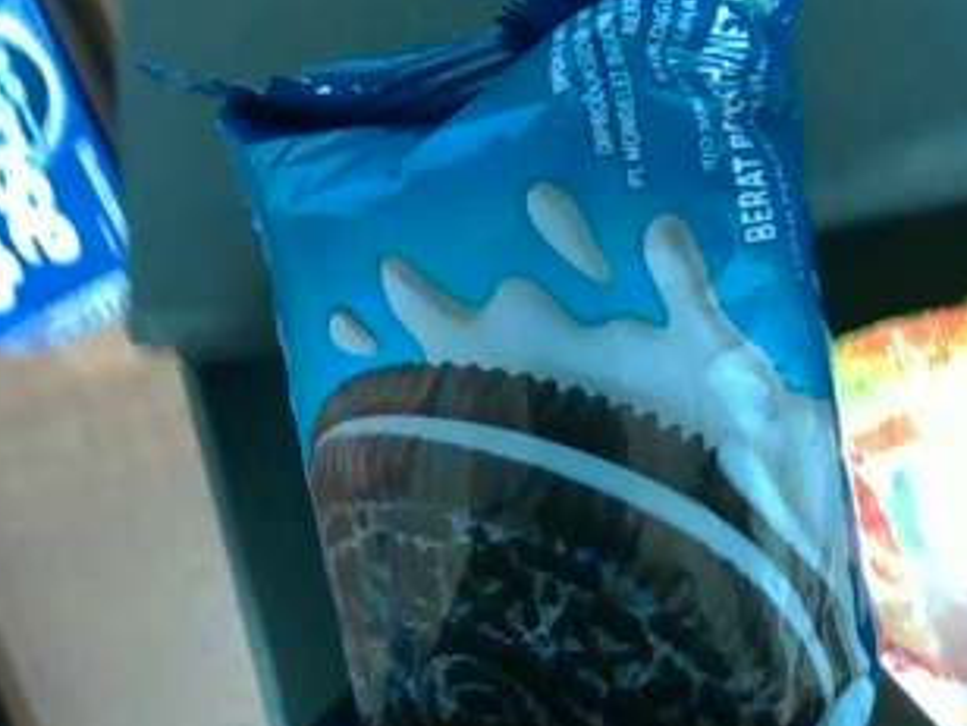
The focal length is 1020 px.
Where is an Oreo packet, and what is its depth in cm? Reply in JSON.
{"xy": [522, 187], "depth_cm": 6.6}
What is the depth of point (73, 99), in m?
0.186
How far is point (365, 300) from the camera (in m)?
0.068
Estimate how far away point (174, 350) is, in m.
0.133
